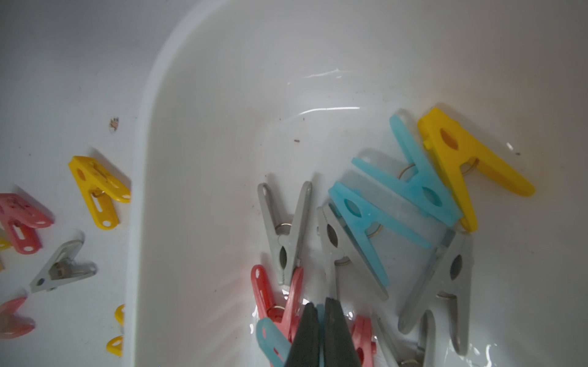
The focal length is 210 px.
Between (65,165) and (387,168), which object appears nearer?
(387,168)

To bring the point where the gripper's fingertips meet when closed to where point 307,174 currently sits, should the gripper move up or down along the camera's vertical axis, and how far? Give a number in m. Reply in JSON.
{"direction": "up", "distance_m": 0.057}

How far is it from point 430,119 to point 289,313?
0.362 ft

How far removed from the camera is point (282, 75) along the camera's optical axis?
10.5cm

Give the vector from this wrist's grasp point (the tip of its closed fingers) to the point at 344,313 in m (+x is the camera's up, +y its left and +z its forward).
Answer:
(-0.010, -0.019, 0.012)

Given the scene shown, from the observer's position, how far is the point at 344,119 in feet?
0.347

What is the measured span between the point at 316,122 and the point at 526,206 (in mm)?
104

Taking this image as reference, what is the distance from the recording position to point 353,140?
106 mm

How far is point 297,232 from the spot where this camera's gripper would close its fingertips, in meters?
0.032

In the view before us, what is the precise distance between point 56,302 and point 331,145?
24.1 centimetres

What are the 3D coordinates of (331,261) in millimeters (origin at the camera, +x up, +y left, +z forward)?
(-35, -17, 103)

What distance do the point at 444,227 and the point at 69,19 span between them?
27.8 centimetres

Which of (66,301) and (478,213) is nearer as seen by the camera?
(478,213)

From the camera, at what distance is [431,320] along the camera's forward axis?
9.8 centimetres

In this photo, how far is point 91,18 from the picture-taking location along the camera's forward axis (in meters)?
0.147

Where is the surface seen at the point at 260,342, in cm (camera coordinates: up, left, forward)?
(-7.9, 2.1, 11.1)

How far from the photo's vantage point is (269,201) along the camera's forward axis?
115mm

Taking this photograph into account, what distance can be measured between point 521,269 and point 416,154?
0.230 feet

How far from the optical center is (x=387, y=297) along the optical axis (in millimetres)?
102

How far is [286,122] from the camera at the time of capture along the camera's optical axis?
112 mm

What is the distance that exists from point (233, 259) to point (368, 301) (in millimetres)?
73

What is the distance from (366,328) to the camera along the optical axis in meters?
0.102

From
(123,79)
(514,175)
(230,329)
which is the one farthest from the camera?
(123,79)

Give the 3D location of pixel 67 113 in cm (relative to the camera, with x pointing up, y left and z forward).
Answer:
(5.2, 17.4, 15.4)

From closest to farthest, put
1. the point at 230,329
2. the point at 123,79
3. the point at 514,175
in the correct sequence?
the point at 514,175 < the point at 230,329 < the point at 123,79

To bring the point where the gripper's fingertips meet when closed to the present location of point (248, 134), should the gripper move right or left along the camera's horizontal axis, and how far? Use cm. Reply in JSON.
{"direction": "left", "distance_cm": 3.2}
